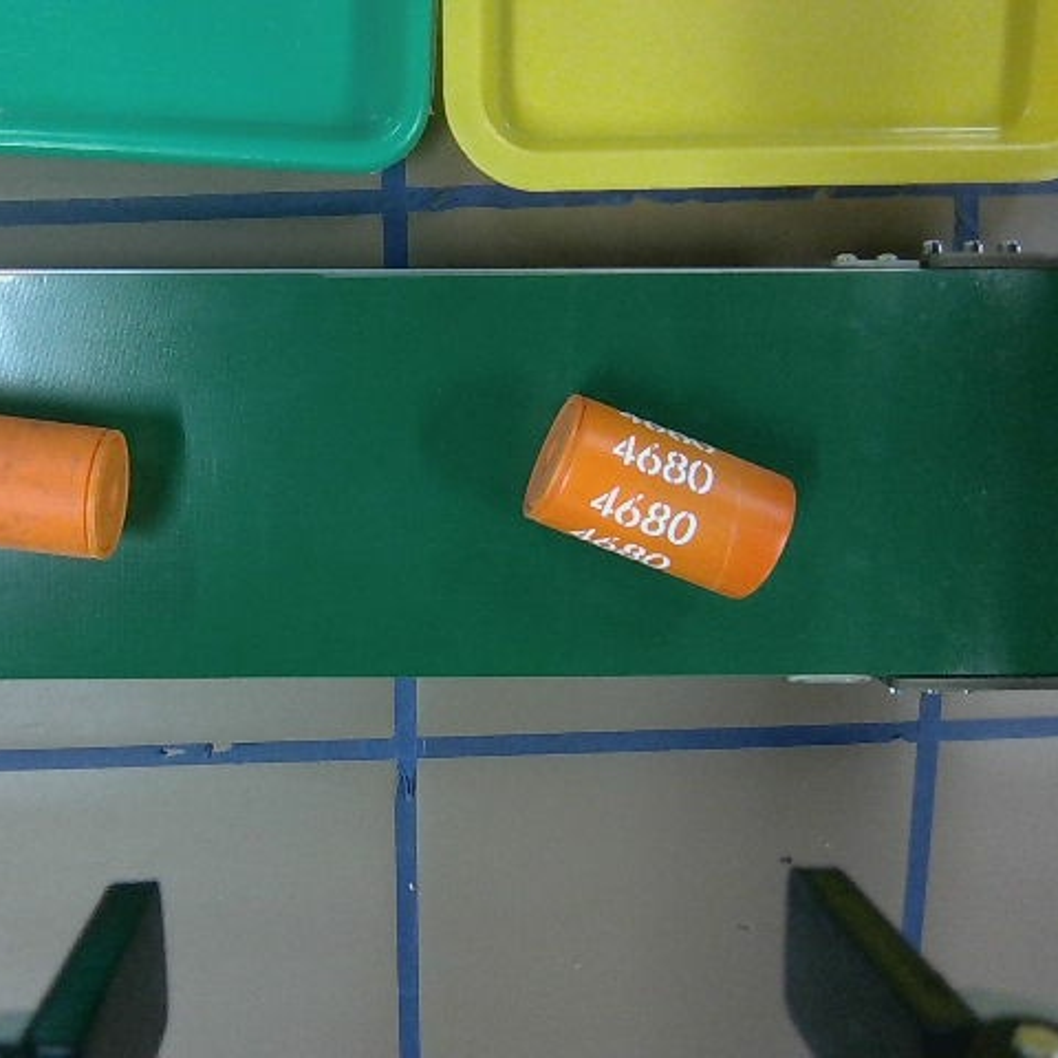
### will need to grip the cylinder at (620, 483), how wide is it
Approximately 4.4 cm.

